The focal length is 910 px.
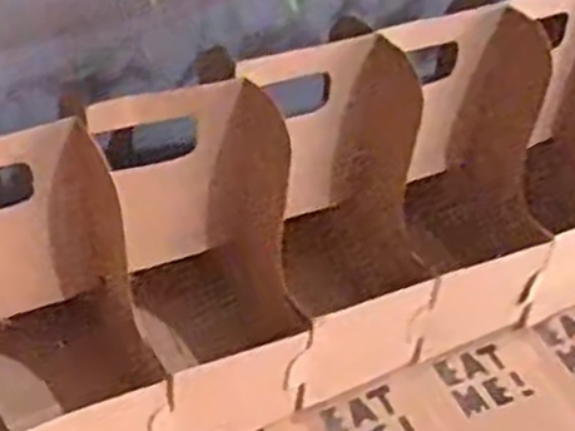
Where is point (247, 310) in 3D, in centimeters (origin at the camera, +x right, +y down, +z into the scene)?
(-2.7, 6.3, 61.0)

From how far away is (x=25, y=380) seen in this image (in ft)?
2.032

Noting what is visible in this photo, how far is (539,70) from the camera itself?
599 millimetres

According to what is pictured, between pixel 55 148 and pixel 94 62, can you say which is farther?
pixel 94 62

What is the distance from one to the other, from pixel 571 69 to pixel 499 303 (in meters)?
0.198

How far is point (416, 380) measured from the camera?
650 millimetres

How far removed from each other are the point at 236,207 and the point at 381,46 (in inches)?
5.11

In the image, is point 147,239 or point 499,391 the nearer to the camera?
point 147,239

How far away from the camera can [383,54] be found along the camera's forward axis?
55.3 centimetres

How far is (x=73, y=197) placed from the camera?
20.40 inches

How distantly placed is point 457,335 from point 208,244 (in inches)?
11.06

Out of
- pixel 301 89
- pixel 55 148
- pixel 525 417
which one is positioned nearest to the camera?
pixel 55 148

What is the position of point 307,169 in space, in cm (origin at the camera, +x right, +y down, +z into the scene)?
(1.3, -3.0, 61.0)

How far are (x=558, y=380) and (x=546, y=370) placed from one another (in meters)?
0.011

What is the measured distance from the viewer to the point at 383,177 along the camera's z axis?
59.7cm

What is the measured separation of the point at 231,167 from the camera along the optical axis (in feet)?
1.794

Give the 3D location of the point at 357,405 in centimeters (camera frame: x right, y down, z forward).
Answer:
(4.8, 13.1, 63.6)

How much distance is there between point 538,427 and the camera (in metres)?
0.640

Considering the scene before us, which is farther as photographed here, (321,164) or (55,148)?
(321,164)

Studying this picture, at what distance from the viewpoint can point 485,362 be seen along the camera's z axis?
2.198ft

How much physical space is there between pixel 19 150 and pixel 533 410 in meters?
0.391

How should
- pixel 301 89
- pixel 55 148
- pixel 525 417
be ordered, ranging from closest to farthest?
pixel 55 148 < pixel 301 89 < pixel 525 417

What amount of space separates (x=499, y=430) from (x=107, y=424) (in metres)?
0.268
